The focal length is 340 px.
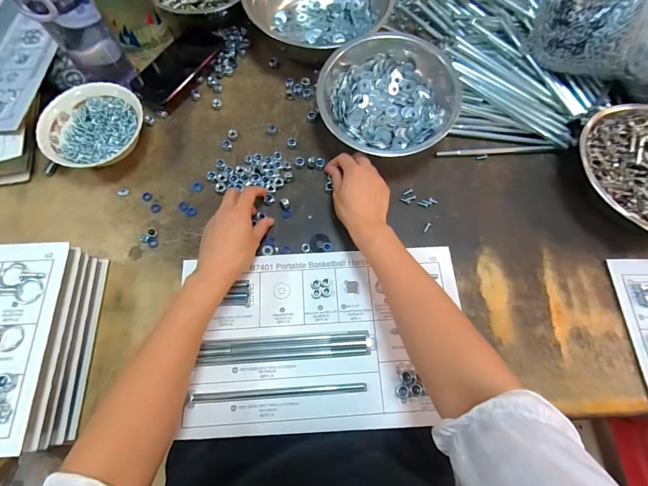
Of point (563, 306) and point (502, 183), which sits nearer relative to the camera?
point (563, 306)

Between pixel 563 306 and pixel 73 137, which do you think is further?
pixel 73 137

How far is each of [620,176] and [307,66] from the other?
52.1 centimetres

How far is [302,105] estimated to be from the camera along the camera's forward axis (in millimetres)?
575

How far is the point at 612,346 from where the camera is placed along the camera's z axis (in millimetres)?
451

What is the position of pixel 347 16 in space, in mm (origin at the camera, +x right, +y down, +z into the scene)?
(43, -424, 627)

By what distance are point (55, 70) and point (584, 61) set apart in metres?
0.833

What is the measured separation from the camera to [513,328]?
0.455 m

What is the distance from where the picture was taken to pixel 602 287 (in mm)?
478

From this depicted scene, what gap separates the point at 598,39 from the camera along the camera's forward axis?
481 mm

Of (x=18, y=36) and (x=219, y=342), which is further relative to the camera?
(x=18, y=36)

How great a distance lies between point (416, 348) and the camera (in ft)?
1.181

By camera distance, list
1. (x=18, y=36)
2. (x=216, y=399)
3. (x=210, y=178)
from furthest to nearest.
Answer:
(x=18, y=36) → (x=210, y=178) → (x=216, y=399)

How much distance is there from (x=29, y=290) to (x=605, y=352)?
728 millimetres

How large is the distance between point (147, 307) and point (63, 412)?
5.66 inches

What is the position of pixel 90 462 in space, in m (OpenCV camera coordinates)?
(-0.207, 0.195, 0.298)

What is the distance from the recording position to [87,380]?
0.423 metres

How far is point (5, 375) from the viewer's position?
35.3cm

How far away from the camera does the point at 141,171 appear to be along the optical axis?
528mm

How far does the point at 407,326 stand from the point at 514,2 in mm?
640

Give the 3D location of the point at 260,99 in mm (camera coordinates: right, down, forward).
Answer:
(-109, -247, 578)

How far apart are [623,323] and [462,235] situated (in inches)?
9.49

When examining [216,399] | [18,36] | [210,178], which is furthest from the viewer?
[18,36]
